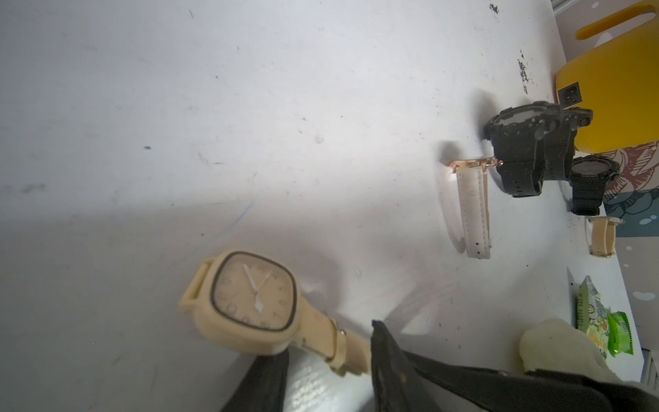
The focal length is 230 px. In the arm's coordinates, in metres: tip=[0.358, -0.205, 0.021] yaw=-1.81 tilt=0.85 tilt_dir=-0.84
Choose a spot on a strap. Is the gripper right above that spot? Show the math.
Strap: at (313, 331)
Going straight down, the gripper lands at: (328, 332)
Gap right in the picture ≈ -0.008 m
Gap up in the picture ≈ 0.002 m
Picture right, in the arm's axes = (cos(yaw), sin(yaw)) = (cos(-1.81), sin(-1.81)) = (-0.237, -0.972)
Picture up, in the arm's axes = (-sin(yaw), cos(yaw)) = (0.972, -0.237)
Move = gap right × picture right + gap up × picture up = -0.008 × (-0.237, -0.972) + 0.002 × (0.972, -0.237) = (0.004, 0.007) m
Goal = tip + move = (0.358, -0.205) + (0.004, 0.007) = (0.362, -0.198) m
Length of the move = √(0.004² + 0.007²) = 0.008 m
Lined up (within 0.02 m)? 0.008 < 0.02, so yes
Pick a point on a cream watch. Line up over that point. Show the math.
Cream watch: at (245, 321)
Going straight down, the gripper lands at: (328, 332)
Gap right in the picture ≈ -0.036 m
Gap up in the picture ≈ 0.011 m
Picture right, in the arm's axes = (cos(yaw), sin(yaw)) = (cos(-1.81), sin(-1.81)) = (-0.237, -0.972)
Picture up, in the arm's axes = (-sin(yaw), cos(yaw)) = (0.972, -0.237)
Move = gap right × picture right + gap up × picture up = -0.036 × (-0.237, -0.972) + 0.011 × (0.972, -0.237) = (0.019, 0.032) m
Goal = tip + move = (0.358, -0.205) + (0.019, 0.032) = (0.377, -0.173) m
Length of the move = √(0.019² + 0.032²) = 0.037 m
Lined up already (within 0.02 m)? 0.037 ≥ 0.02, so no
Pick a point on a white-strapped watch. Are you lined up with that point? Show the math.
White-strapped watch: at (474, 210)
Going straight down, the gripper lands at: (328, 332)
Gap right in the picture ≈ 0.110 m
Gap up in the picture ≈ 0.055 m
Picture right, in the arm's axes = (cos(yaw), sin(yaw)) = (cos(-1.81), sin(-1.81)) = (-0.237, -0.972)
Picture up, in the arm's axes = (-sin(yaw), cos(yaw)) = (0.972, -0.237)
Move = gap right × picture right + gap up × picture up = 0.110 × (-0.237, -0.972) + 0.055 × (0.972, -0.237) = (0.027, -0.120) m
Goal = tip + move = (0.358, -0.205) + (0.027, -0.120) = (0.385, -0.325) m
Length of the move = √(0.027² + (-0.120)²) = 0.123 m
Lined up (within 0.02 m)? 0.123 ≥ 0.02, so no
